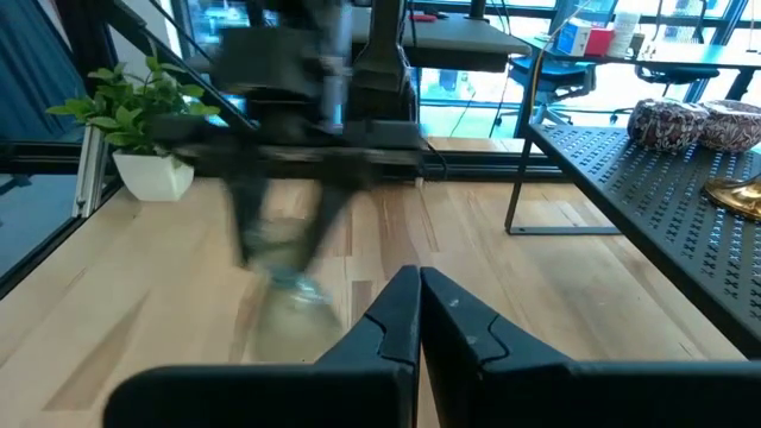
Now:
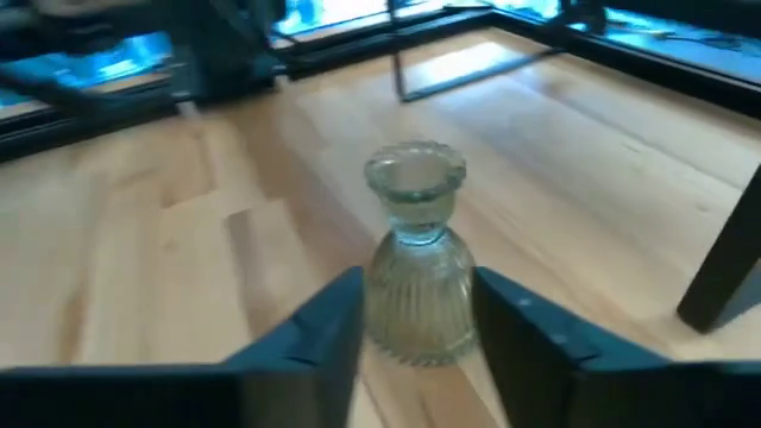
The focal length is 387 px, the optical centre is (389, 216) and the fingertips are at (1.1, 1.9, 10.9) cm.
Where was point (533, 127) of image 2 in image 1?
[607, 295]
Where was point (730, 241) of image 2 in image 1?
out of view
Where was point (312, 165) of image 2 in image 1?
[424, 263]
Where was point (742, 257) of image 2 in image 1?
out of view
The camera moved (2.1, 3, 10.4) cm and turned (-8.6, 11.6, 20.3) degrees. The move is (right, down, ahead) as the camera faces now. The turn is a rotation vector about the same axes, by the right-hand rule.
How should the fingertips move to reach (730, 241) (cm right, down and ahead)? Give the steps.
Match in image 1: out of view, so can't triangulate
Depth ≈ 15.1 cm
Right of the camera ≈ 13.5 cm
Down from the camera ≈ 1.0 cm
From the fingertips = (right, down, depth) − fingertips = (13.5, 1.0, 15.1) − (1.1, 1.9, 10.9) = (12.4, -0.9, 4.2) cm
Would closing now pinch that exact spot? no
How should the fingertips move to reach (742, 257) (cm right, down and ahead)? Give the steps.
Match in image 1: out of view, so can't triangulate
Depth ≈ 14.9 cm
Right of the camera = (x − centre x) × depth / focal length = (742 − 389) × 14.9 / 387 = 13.6 cm
Down from the camera = (y − centre y) × depth / focal length = (257 − 216) × 14.9 / 387 = 1.6 cm
From the fingertips = (right, down, depth) − fingertips = (13.6, 1.6, 14.9) − (1.1, 1.9, 10.9) = (12.5, -0.3, 4.0) cm
Would closing now pinch that exact spot? no
